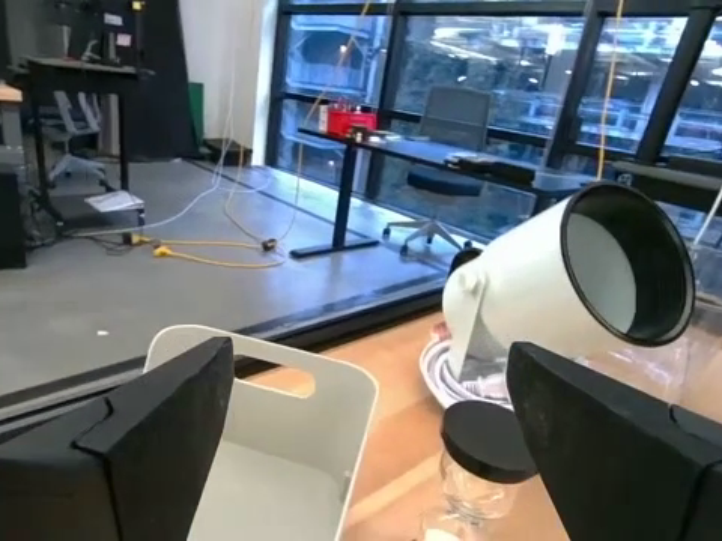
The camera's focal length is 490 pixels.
Please determine how far apart the spot at (60, 266) and the spot at (254, 60) are. Use meters. Tell me briefly. -> Roughly 3.16 m in a straight line.
Please estimate how far the spot at (91, 223) lies from the spot at (241, 329). Use meters. Tell me briefly. -> Approximately 1.65 m.
Looking at this photo, what's the depth of the spot at (60, 266) in meters? Tell me briefly. -> Approximately 2.45 m.
Okay, the spot at (254, 60) versus the spot at (95, 69): which one's closer to the camera? Answer in a sentence. -> It looks like the spot at (95, 69) is nearer.
How far does the camera sit from the spot at (63, 44) in meters? Tell me briefly. -> 2.86 m or so.
